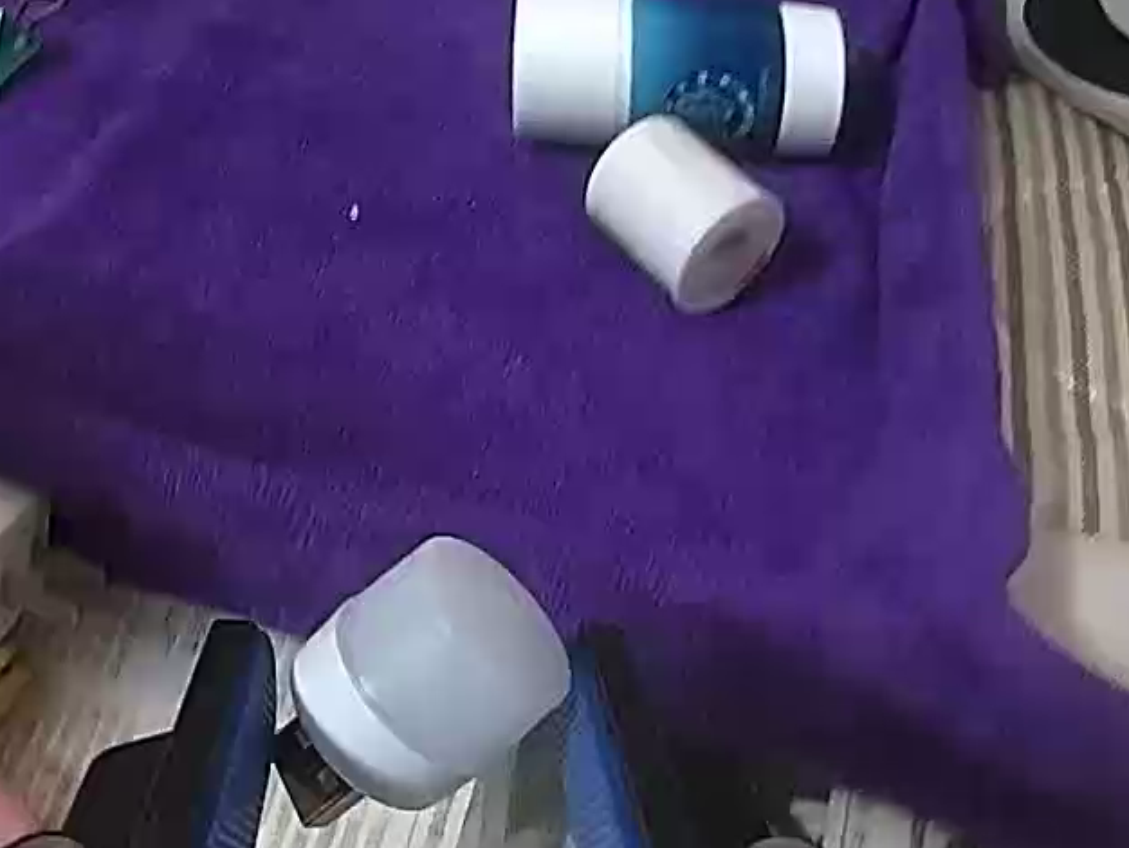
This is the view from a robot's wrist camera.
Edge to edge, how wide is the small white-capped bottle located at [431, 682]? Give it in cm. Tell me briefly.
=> Probably around 2.2 cm.
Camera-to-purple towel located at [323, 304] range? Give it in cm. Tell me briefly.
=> Approximately 23.8 cm.
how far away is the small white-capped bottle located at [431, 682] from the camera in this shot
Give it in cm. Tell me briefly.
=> Roughly 10.5 cm from the viewpoint.
